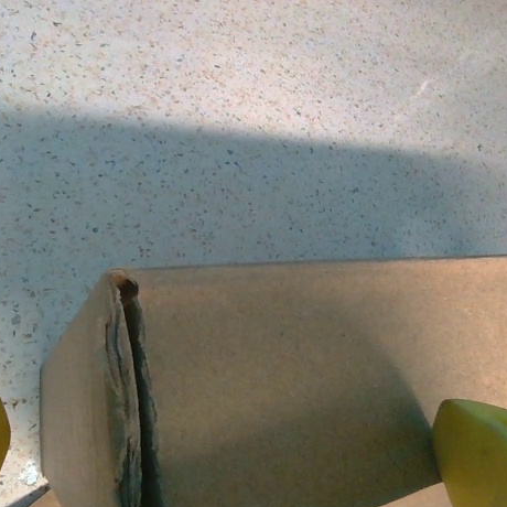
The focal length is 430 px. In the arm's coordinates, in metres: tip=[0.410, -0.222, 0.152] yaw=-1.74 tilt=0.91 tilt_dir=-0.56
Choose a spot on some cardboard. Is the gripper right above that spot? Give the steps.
Cardboard: pixel (268, 396)
Spot straight below the gripper: (218, 421)
Offset right in the picture ≈ 0.002 m
Offset up in the picture ≈ 0.004 m
Picture right, in the arm's axes = (cos(yaw), sin(yaw)) = (cos(-1.74), sin(-1.74)) = (-0.168, -0.986)
Picture up, in the arm's axes = (-sin(yaw), cos(yaw)) = (0.986, -0.168)
Move = offset right × picture right + offset up × picture up = 0.002 × (-0.168, -0.986) + 0.004 × (0.986, -0.168) = (0.004, -0.003) m
Goal = tip + move = (0.410, -0.222) + (0.004, -0.003) = (0.414, -0.225) m
Distance to move = √(0.004² + (-0.003)²) = 0.005 m
Lined up (within 0.02 m)? 0.005 < 0.02, so yes
